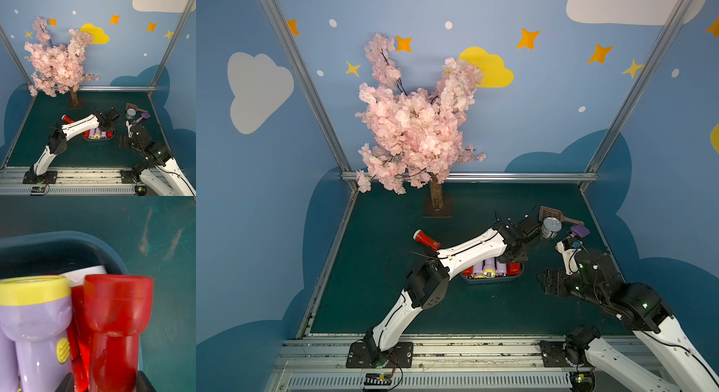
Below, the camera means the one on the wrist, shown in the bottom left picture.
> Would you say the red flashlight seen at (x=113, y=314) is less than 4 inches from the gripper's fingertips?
Yes
